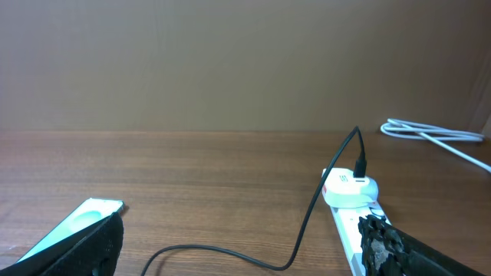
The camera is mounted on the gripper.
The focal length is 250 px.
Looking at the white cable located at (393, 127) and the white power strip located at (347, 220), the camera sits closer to the white power strip.
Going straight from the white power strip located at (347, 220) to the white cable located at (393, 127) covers 39 centimetres.
